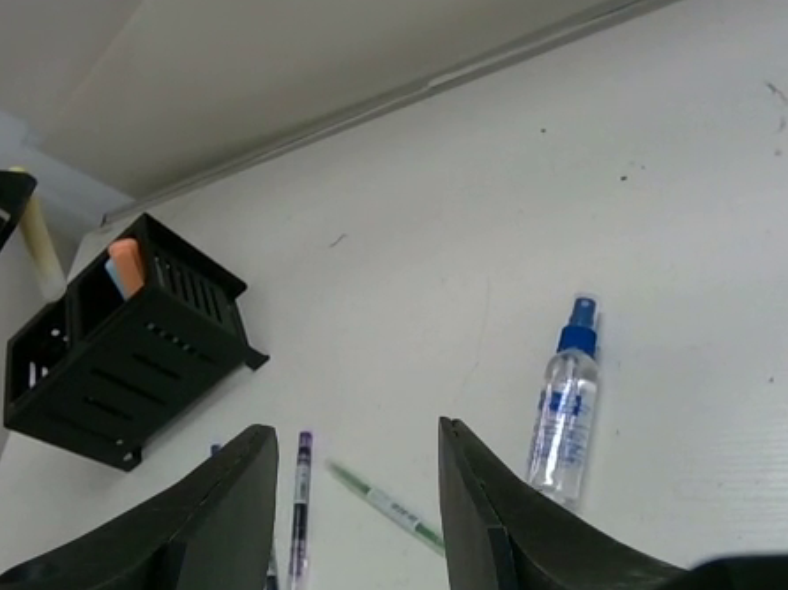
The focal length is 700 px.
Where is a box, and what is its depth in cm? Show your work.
Pixel: (140, 359)
Opposite edges: (39, 439), (223, 269)
Apparent size = √((223 − 39)² + (439 − 269)²) = 251 px
Real size ≈ 21.9 cm
Distance = focal length × real size / apparent size = 700 × 21.9 / 251 = 61.1 cm
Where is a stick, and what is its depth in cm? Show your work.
Pixel: (39, 246)
Opposite edges: (26, 204), (57, 298)
Apparent size = √((57 − 26)² + (298 − 204)²) = 99 px
Real size ≈ 7.6 cm
Distance = focal length × real size / apparent size = 700 × 7.6 / 99 = 53.7 cm
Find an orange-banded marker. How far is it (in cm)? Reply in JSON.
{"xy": [124, 260], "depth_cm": 56.3}
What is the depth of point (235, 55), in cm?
70.8
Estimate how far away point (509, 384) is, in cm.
47.2
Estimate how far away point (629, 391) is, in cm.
42.3
